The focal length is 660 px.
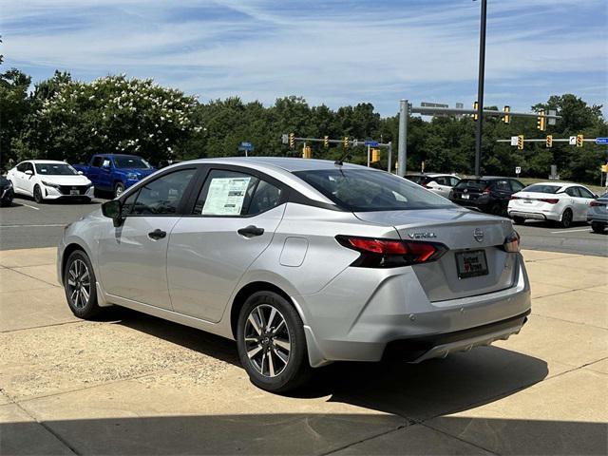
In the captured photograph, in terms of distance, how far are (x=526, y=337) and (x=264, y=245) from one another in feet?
9.78

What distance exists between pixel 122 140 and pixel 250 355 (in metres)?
39.3

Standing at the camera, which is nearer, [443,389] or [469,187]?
[443,389]

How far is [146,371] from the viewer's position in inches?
189

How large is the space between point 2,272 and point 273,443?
6.51 metres

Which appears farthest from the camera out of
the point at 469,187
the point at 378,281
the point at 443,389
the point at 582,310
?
the point at 469,187

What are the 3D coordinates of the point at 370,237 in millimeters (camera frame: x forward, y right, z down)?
(3895, 397, 54)

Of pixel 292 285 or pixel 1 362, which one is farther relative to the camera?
pixel 1 362

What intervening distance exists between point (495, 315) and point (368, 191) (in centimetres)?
123

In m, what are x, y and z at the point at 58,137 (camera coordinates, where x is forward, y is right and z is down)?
(40.12, -15.01, -5.55)

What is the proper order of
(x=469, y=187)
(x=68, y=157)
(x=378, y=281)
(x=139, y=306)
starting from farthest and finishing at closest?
1. (x=68, y=157)
2. (x=469, y=187)
3. (x=139, y=306)
4. (x=378, y=281)

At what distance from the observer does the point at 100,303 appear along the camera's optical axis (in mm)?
5957

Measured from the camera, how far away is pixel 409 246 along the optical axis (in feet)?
12.8

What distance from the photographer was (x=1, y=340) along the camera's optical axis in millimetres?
5520

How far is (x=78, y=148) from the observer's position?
40.7 m

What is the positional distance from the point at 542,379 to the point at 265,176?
2544mm

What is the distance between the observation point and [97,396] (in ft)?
13.9

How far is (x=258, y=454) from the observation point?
344 cm

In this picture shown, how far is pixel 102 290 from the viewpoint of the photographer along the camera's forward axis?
19.2ft

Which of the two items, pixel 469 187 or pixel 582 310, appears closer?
pixel 582 310

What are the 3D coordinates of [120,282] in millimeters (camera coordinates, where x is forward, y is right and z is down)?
(5582, -1564, 465)

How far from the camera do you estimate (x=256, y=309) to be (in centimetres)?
441

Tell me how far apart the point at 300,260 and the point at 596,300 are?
5.18 metres
